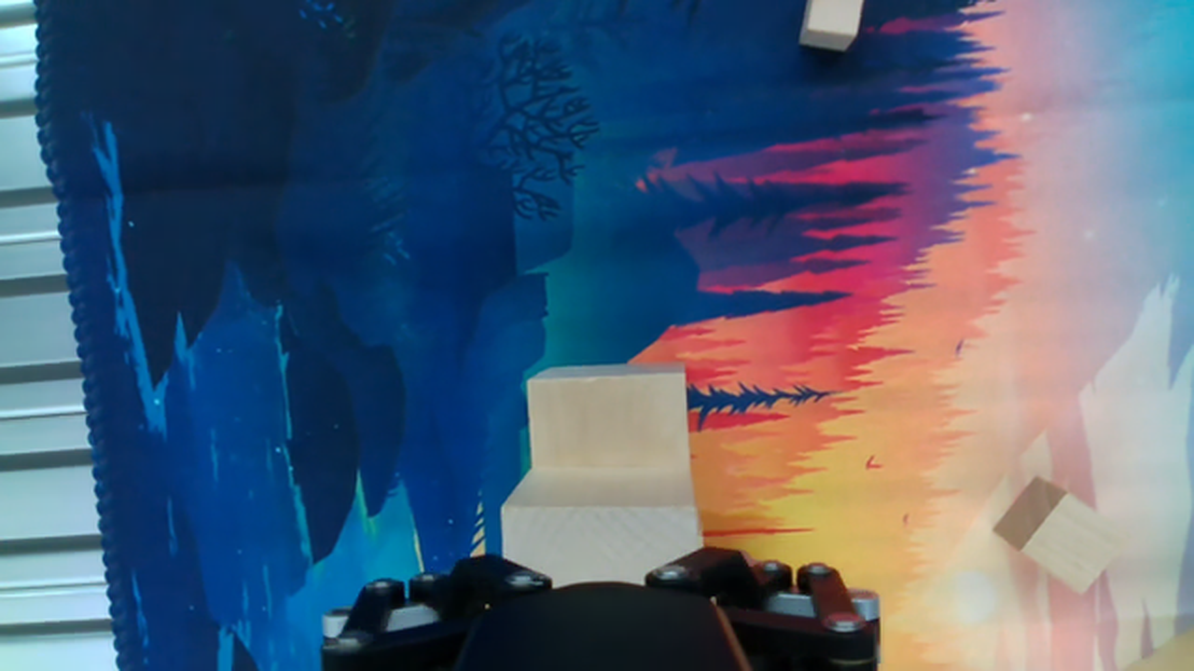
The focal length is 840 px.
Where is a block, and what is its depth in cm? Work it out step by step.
Pixel: (1051, 524)
Edge pixels: (1038, 563), (1083, 504)
Size in pixels = √((1083 − 1038)² + (563 − 504)²) = 74 px
True size ≈ 2.9 cm
Distance from the camera = focal length × true size ÷ size in pixels = 840 × 2.9 ÷ 74 = 32.9 cm
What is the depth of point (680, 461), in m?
0.31
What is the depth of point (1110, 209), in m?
0.35
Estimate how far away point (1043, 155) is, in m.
0.35
